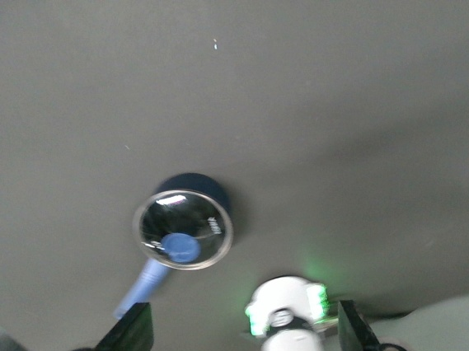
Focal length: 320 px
Q: Along the gripper's pointing direction, how far is the fingertip plane from the dark blue pot at pixel (198, 185)? Roughly is fine.
A: Approximately 423 mm.
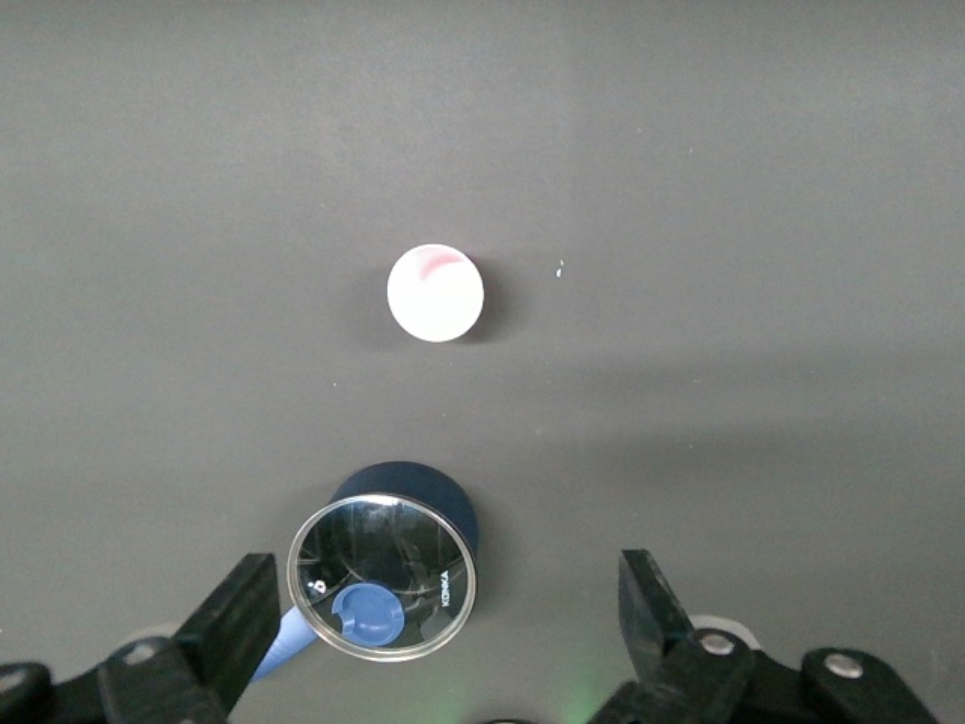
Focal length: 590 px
Q: Along the gripper's pointing direction, how far is the fingertip plane from the pale disc? Roughly is fine.
A: Approximately 321 mm.
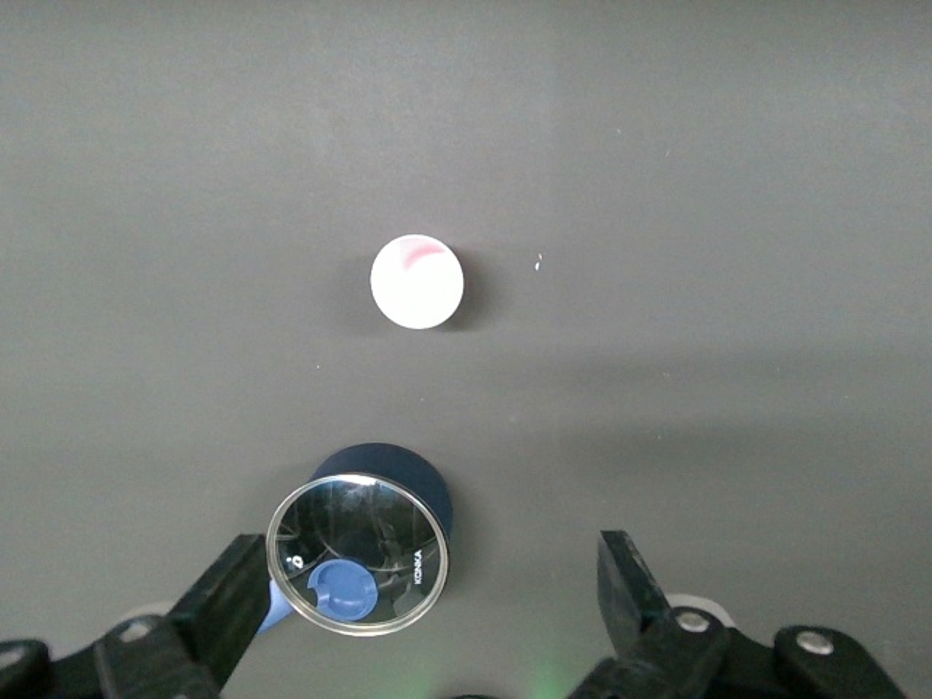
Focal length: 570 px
Q: Along the gripper's pointing direction, how far is the fingertip plane from the small dark pot at pixel (374, 538)? Roughly is fine.
A: Approximately 351 mm.
